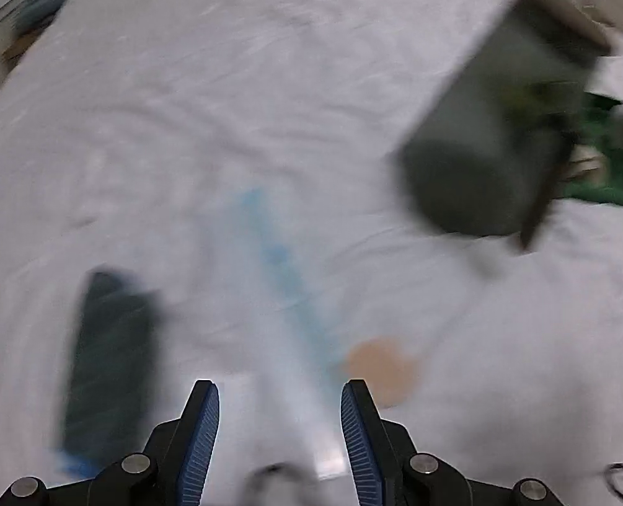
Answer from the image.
### Tell me the distance between the camera and the zip bag @ column 274, row 273.
a) 38 millimeters b) 301 millimeters c) 76 millimeters d) 151 millimeters
b

### When you look at this picture and think about how far things are from the camera, which would you say is nearer, the spot at pixel column 206, row 35 or the navy sock @ column 109, row 360?
a) the navy sock @ column 109, row 360 b) the spot at pixel column 206, row 35
a

### Say whether the spot at pixel column 417, row 399 is located less than 100 millimeters from the camera that shot this.
a) Yes b) No
b

### Camera-wise, the spot at pixel column 418, row 79 or the spot at pixel column 377, row 397, which is closer?
a) the spot at pixel column 418, row 79 b) the spot at pixel column 377, row 397
b

### What is the true 3D distance from the navy sock @ column 109, row 360 to the spot at pixel column 206, row 35?
a) 528 millimeters b) 265 millimeters
a

### Distance between the zip bag @ column 274, row 273 and the spot at pixel column 377, row 397 please
a) 78 millimeters b) 124 millimeters
b

